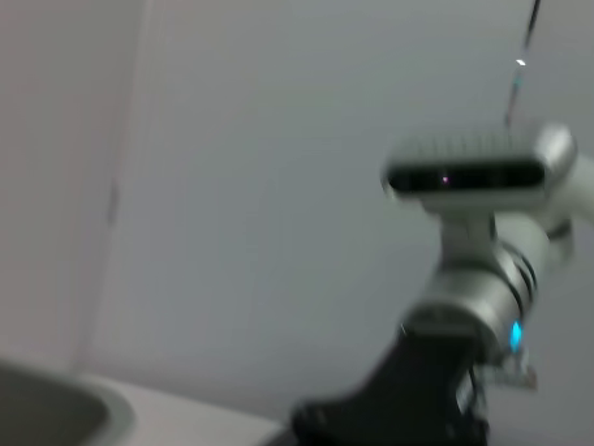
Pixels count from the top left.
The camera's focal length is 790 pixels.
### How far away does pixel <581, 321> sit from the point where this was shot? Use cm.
77.6

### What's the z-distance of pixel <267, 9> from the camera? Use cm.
82.6

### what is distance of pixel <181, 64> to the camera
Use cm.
84.5

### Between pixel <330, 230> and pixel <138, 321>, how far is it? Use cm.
23.5

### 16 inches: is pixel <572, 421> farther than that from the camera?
yes

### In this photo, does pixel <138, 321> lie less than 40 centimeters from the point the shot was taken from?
no

